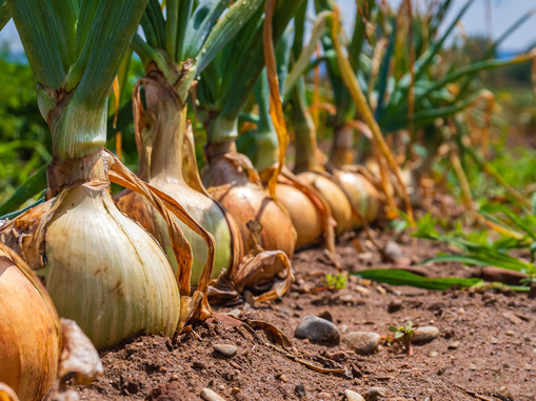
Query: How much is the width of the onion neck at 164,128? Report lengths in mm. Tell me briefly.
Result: The width of the onion neck at 164,128 is 23mm.
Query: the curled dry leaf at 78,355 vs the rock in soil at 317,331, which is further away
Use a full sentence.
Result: Seen from the camera, of the curled dry leaf at 78,355 and the rock in soil at 317,331 the further one is the rock in soil.
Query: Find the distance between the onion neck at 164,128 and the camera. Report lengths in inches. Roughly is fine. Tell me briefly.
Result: The onion neck at 164,128 is at a depth of 26in.
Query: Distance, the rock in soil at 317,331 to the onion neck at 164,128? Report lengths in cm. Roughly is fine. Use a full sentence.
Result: distance from the rock in soil at 317,331 to the onion neck at 164,128 is roughly 16cm
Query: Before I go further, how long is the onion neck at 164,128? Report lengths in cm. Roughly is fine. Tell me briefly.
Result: The length of the onion neck at 164,128 is about 7cm.
